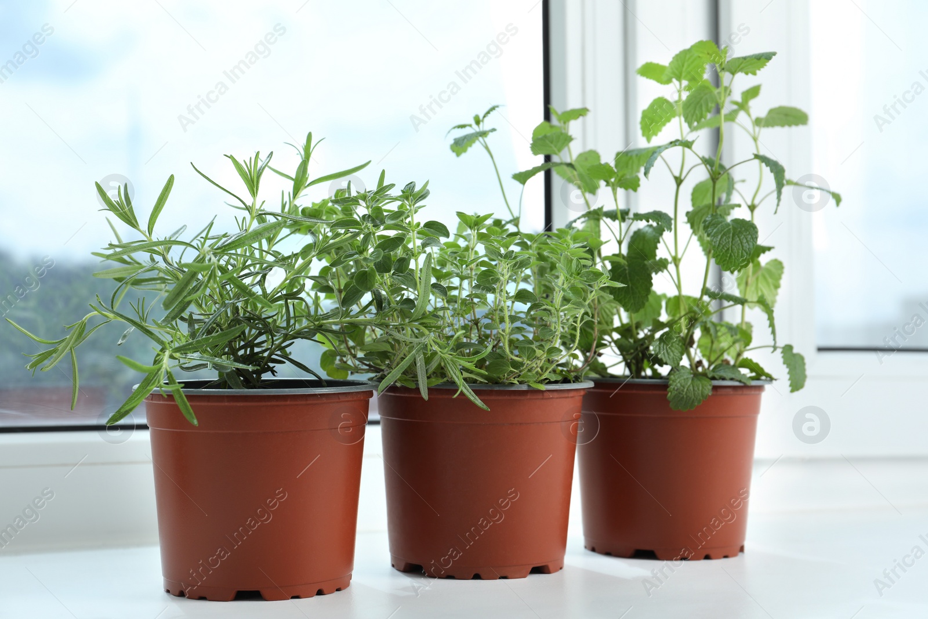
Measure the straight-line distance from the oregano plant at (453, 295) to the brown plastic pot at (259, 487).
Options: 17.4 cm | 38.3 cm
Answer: 17.4 cm
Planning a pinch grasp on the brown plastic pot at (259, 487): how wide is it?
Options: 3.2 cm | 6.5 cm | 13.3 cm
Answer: 13.3 cm
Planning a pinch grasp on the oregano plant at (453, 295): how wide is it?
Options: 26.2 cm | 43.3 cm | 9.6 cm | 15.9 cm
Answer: 15.9 cm
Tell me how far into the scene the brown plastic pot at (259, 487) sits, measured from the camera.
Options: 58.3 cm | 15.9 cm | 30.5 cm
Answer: 58.3 cm
